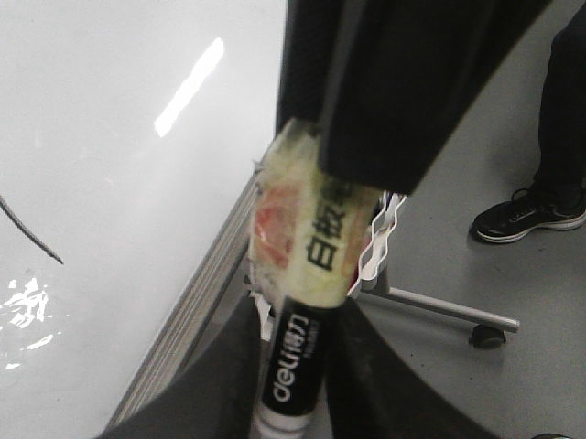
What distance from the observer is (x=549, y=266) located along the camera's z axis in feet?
3.661

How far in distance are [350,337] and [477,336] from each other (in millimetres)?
1055

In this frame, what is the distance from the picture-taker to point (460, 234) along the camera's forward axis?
1.211 metres

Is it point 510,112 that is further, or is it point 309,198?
point 510,112

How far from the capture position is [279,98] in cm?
8.8

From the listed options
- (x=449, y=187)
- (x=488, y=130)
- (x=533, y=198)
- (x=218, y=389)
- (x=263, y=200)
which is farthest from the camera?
(x=488, y=130)

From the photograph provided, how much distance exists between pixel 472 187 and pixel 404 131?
131.4 centimetres

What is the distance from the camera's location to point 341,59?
0.074 metres

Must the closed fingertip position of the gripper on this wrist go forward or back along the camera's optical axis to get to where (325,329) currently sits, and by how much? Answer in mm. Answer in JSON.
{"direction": "back", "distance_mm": 21}

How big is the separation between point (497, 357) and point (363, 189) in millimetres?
1077

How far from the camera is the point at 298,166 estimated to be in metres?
0.087

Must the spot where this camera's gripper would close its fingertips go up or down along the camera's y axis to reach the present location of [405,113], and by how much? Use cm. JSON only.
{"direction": "up", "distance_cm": 4.7}

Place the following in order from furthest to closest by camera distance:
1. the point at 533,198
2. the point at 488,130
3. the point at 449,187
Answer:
the point at 488,130, the point at 449,187, the point at 533,198

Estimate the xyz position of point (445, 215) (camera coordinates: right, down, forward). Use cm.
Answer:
(42.1, 3.9, 125.4)

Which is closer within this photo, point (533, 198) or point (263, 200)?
point (263, 200)

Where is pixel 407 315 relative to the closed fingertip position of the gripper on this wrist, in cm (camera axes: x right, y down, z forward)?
(27.6, 24.1, 97.6)

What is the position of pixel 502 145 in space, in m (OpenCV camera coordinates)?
(0.629, -0.168, 1.372)

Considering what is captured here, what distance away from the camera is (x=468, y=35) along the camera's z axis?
0.074 meters

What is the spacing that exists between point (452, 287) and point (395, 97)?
1.139 meters

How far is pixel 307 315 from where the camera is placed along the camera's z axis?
0.093 meters

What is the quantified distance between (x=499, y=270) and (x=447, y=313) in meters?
0.190

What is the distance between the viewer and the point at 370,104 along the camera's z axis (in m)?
0.074

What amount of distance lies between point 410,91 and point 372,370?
4.8 cm

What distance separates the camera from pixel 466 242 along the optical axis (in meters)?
1.192

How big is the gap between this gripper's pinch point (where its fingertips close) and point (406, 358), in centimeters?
100.5

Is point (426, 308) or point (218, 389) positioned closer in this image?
point (218, 389)

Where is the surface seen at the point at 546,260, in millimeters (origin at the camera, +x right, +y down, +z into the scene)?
(624, 145, 1127)
